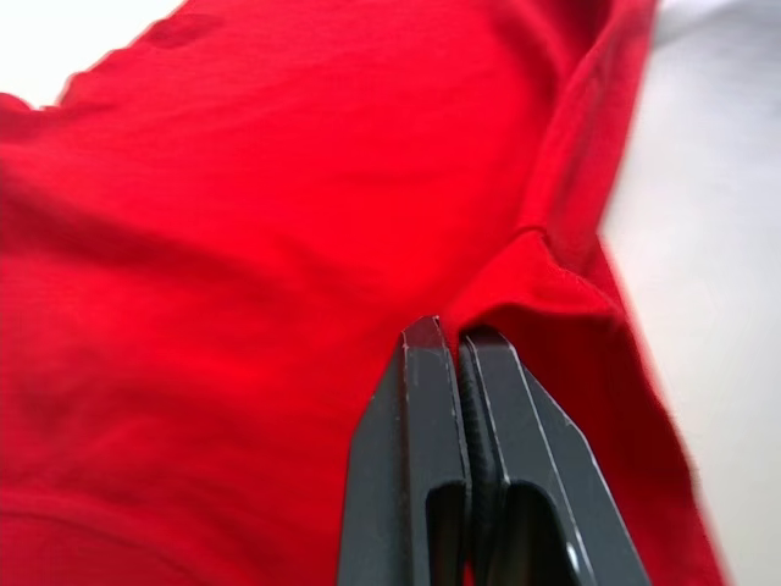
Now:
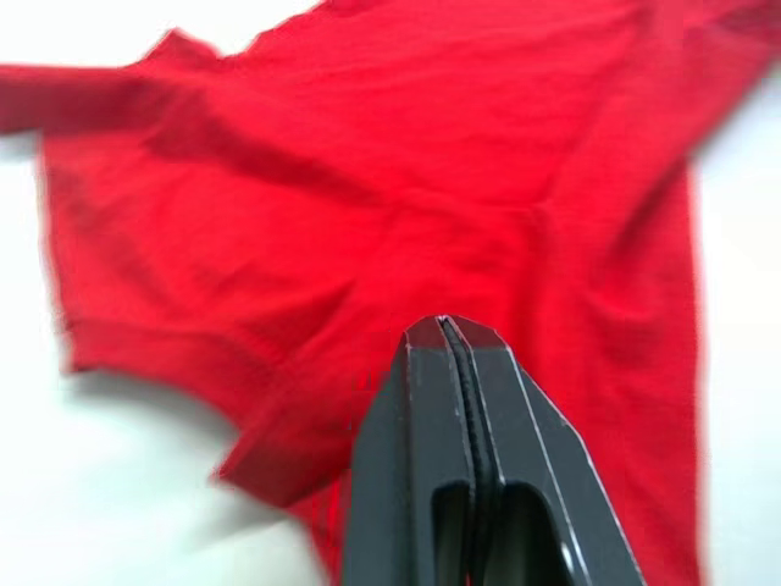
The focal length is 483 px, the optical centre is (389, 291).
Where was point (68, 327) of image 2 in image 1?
out of view
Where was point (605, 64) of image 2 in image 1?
[473, 79]
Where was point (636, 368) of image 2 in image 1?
hidden
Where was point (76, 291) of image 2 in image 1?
out of view
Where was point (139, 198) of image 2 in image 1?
out of view
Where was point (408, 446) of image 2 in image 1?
on the gripper
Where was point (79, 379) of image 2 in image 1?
out of view
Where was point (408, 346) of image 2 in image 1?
on the gripper
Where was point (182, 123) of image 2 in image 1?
out of view
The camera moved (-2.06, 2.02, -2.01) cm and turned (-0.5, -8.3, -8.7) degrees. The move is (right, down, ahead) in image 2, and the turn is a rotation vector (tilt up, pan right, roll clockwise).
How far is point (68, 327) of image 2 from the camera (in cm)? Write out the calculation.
Match in image 1: out of view, so can't triangulate
Depth by eye ≈ 14.6 cm
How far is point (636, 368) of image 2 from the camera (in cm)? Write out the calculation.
Match in image 1: hidden, so can't triangulate
Depth by eye ≈ 12.4 cm
